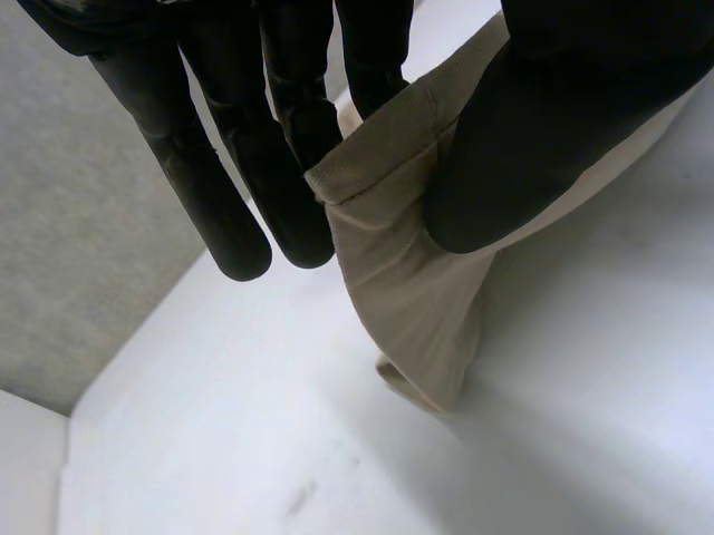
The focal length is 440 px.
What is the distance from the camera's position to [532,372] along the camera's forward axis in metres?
0.279

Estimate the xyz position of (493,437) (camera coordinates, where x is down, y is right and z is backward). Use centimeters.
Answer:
(10.3, 8.4, -27.1)

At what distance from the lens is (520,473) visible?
24.8 centimetres

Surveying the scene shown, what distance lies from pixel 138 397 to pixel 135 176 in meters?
0.350

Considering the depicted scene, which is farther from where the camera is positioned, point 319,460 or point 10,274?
point 10,274

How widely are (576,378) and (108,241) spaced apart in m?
0.711

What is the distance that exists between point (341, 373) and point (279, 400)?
0.259 ft

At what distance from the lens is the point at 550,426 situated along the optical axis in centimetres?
25.3

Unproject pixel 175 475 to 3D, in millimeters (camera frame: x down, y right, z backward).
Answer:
(215, -192, -457)

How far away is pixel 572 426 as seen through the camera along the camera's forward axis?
0.806 feet

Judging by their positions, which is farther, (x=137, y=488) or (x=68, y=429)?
(x=68, y=429)

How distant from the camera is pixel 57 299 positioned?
0.693 metres

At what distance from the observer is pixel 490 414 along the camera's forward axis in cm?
28.2

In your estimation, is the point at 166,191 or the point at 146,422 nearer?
the point at 146,422

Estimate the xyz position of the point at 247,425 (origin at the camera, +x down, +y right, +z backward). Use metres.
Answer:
(0.154, -0.111, -0.437)

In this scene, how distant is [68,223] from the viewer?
26.62 inches

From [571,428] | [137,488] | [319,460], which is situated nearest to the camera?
[571,428]

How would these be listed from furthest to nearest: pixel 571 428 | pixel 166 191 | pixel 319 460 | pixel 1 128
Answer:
pixel 166 191 > pixel 1 128 > pixel 319 460 > pixel 571 428

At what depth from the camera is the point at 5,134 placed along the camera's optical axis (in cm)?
61.2

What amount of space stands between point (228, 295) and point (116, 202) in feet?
0.839

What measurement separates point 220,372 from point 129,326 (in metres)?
0.326

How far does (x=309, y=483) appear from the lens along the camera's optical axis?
1.123 feet

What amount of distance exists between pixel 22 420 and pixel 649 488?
782 millimetres
